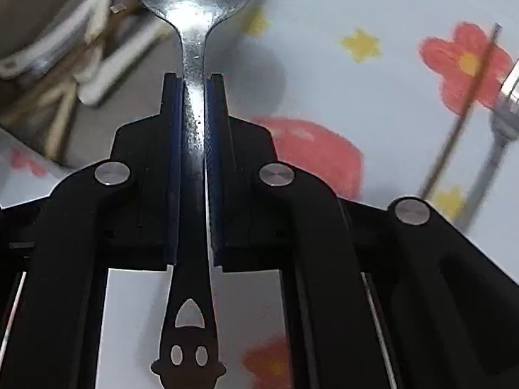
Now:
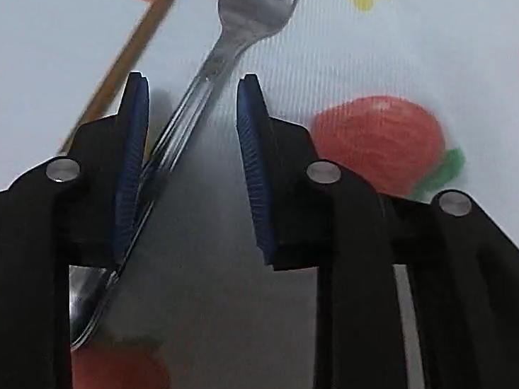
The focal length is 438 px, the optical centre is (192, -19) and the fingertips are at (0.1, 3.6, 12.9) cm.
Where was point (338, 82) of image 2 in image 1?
out of view
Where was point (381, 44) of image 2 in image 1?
out of view
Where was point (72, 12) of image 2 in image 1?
[412, 113]
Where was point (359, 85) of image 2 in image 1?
out of view
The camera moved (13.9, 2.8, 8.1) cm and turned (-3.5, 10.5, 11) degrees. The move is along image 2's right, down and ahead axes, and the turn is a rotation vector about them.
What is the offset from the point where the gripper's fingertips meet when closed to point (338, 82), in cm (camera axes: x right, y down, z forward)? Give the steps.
Same point in image 1: out of view, so can't triangulate
Depth by eye: about 13.7 cm
Right of the camera: about 4.9 cm
Down from the camera: about 3.4 cm
Offset = (right, down, depth) - fingertips = (4.9, 3.4, 13.7) - (0.1, 3.6, 12.9) = (4.8, -0.2, 0.8) cm
Would the fingertips close on that exact spot? maybe
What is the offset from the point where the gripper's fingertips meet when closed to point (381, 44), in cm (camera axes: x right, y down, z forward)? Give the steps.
Same point in image 1: out of view, so can't triangulate
Depth by eye: about 14.4 cm
Right of the camera: about 6.7 cm
Down from the camera: about 2.3 cm
Offset = (right, down, depth) - fingertips = (6.7, 2.3, 14.4) - (0.1, 3.6, 12.9) = (6.6, -1.3, 1.5) cm
Would the fingertips close on that exact spot? no
